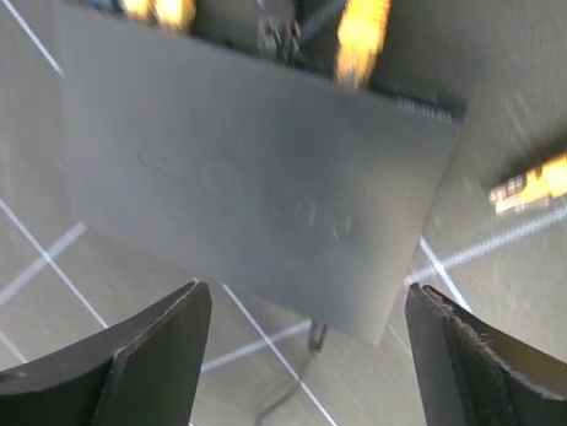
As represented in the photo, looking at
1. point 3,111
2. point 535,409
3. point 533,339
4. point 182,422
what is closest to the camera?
point 535,409

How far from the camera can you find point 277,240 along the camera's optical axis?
194 millimetres

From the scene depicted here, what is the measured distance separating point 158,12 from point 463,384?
164 millimetres

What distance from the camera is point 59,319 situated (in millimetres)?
325

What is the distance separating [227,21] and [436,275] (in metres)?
0.13

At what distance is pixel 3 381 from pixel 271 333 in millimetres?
187

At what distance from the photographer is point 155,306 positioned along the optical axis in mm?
120

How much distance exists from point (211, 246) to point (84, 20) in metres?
0.10

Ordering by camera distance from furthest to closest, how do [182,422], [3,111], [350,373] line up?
1. [3,111]
2. [350,373]
3. [182,422]

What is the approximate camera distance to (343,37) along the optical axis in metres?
0.16

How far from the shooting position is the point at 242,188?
0.625 feet

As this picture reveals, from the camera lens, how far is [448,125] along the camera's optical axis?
14.9cm

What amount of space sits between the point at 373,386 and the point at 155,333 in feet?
0.56

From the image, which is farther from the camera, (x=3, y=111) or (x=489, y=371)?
(x=3, y=111)

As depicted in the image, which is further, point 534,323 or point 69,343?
point 69,343

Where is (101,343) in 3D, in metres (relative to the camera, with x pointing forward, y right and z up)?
(0.094, -0.035, -0.025)

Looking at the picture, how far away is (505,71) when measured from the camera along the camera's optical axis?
16.0 centimetres

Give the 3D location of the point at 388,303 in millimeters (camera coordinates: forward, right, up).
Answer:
(185, 41, -36)

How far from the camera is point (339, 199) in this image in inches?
6.89

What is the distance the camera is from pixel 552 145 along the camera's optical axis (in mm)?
162

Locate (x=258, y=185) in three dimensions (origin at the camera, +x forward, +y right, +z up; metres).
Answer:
(0.187, -0.009, 0.010)

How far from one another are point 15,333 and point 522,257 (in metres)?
0.34
